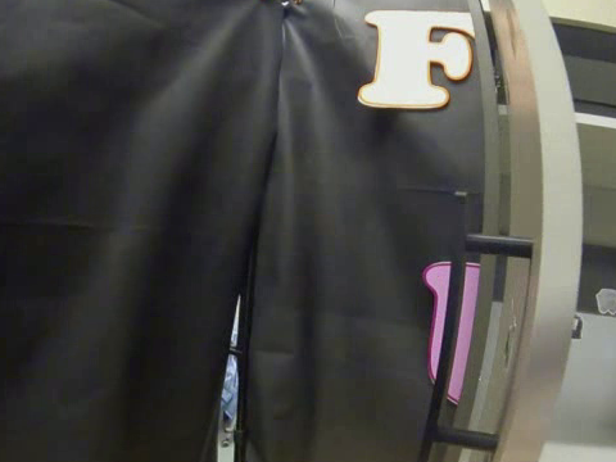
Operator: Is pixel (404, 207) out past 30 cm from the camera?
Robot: Yep
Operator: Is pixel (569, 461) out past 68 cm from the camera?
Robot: Nope
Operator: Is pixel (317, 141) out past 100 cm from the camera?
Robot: Nope
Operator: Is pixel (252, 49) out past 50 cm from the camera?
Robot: Yep
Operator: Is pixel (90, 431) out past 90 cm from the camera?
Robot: Nope
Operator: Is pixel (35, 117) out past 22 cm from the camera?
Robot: Yep
